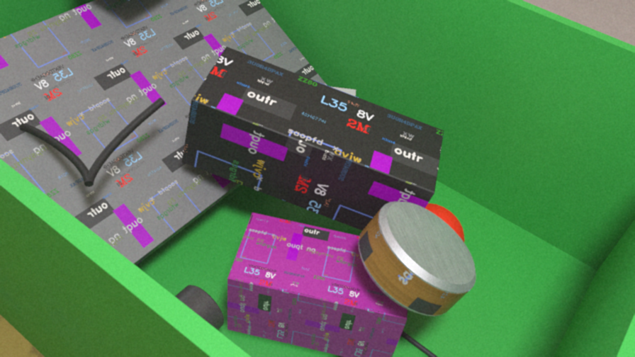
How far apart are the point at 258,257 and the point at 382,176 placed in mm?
114

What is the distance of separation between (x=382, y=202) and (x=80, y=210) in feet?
0.784

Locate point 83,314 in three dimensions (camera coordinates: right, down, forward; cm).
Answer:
(-12.8, 7.5, 32.8)

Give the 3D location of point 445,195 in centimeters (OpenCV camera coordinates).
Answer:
(13.6, 1.8, 63.5)

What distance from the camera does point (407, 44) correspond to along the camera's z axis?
0.580m

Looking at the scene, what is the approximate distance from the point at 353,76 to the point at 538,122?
201mm

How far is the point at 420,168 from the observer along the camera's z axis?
47.2 cm

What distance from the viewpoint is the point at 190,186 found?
0.524 m

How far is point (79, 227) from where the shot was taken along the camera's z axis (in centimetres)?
28.2

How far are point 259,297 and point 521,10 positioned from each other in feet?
1.034

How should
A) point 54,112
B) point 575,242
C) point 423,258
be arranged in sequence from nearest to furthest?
point 423,258 → point 54,112 → point 575,242

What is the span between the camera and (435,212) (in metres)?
0.525

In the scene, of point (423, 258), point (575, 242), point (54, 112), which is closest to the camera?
point (423, 258)

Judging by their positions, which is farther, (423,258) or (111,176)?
(111,176)

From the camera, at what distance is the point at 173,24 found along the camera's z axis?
0.578 m

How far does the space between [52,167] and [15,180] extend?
0.594 feet

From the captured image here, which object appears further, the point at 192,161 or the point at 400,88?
the point at 400,88

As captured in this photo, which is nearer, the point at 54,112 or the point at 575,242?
the point at 54,112

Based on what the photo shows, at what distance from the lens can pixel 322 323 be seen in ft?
1.495

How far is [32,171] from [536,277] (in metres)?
0.454

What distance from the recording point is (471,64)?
548 mm

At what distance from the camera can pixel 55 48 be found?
50.8 cm

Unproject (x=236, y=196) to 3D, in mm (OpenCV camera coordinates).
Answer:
(-82, 18, 602)
